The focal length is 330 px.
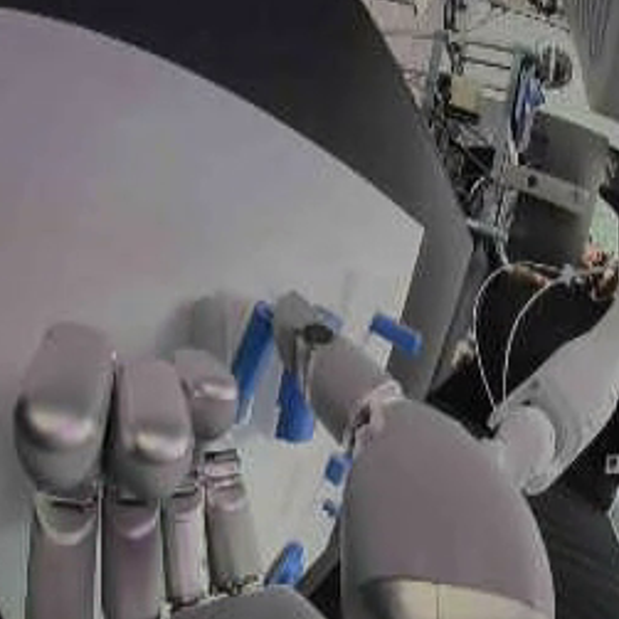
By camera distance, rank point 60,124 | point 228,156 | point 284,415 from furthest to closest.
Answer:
point 284,415 > point 228,156 > point 60,124

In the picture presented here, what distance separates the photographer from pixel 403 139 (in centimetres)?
27.3

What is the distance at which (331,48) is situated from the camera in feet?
0.57

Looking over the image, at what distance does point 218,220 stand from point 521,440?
0.42 m

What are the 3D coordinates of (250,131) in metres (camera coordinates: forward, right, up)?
(0.142, -0.025, 0.065)

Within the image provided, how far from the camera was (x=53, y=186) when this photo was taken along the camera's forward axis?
0.08 metres

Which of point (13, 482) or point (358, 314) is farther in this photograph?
point (358, 314)

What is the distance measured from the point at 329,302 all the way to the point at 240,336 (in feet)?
0.27

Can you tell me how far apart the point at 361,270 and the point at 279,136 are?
4.86 inches

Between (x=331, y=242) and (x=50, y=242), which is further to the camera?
(x=331, y=242)

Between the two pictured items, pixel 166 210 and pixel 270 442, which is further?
pixel 270 442

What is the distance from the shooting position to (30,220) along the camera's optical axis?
0.08m

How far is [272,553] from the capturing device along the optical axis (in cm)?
27.5

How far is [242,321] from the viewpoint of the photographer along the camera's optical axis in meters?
0.17

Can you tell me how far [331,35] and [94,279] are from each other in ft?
0.53

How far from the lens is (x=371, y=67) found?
0.685ft

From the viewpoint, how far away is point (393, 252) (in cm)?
30.5

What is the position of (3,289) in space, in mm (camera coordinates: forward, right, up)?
(73, -91, 10)

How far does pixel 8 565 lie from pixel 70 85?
14.6 centimetres

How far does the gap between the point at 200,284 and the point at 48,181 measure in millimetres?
72

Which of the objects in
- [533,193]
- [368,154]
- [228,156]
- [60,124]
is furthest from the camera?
[533,193]

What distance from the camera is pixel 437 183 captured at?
377 millimetres

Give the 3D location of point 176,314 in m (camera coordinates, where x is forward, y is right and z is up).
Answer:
(0.131, -0.055, 0.000)
